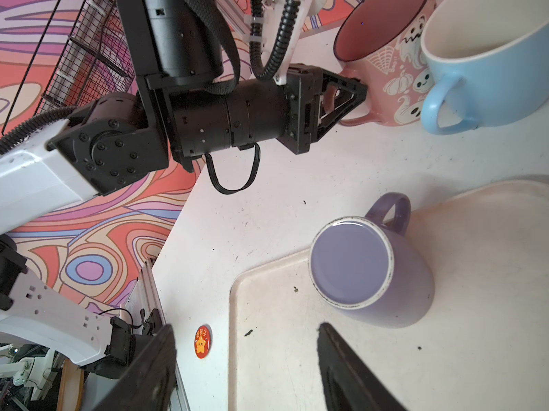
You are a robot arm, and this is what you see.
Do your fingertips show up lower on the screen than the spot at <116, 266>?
yes
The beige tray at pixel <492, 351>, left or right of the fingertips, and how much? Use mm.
right 192
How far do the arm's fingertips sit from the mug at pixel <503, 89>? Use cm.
25.7
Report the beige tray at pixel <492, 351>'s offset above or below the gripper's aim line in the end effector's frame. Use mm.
down 85
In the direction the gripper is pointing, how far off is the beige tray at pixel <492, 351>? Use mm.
46
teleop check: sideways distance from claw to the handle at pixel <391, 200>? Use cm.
right 13.9
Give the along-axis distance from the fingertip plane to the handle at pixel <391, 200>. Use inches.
5.0
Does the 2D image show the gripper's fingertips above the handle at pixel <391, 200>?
no
